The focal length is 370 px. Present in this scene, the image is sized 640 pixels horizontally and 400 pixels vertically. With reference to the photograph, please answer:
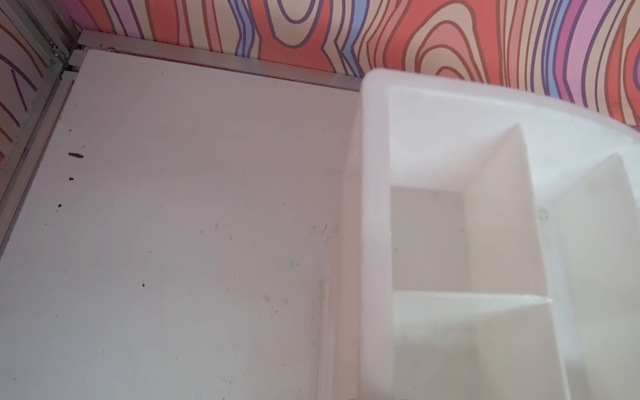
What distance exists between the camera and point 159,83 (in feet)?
1.468

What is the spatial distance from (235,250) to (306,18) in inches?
10.15

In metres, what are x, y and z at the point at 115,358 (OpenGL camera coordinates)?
(-0.166, -0.126, -0.330)

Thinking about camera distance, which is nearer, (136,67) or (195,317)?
(195,317)

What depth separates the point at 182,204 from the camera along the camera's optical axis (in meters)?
0.390

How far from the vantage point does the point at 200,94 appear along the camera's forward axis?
445 mm

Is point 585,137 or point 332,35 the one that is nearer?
point 585,137

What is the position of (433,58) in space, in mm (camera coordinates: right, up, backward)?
(145, 167, -452)

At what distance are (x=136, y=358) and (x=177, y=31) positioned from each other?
1.127ft

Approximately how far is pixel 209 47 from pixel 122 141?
0.509ft

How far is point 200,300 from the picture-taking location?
0.352m

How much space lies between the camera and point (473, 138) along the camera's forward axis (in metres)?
0.136

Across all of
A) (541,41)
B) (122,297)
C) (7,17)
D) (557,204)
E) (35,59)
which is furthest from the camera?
(35,59)

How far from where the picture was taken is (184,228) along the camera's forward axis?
14.94 inches

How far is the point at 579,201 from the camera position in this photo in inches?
5.90

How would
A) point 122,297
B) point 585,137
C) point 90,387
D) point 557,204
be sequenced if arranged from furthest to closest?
1. point 122,297
2. point 90,387
3. point 557,204
4. point 585,137

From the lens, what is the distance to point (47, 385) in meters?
0.322

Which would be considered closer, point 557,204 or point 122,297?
point 557,204

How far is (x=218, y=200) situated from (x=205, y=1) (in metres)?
0.211

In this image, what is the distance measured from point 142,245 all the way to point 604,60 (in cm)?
55.8

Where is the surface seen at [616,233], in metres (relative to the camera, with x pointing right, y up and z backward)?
(0.122, -0.013, -0.132)

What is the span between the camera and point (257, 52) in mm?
483

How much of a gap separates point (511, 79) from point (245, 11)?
1.112 ft
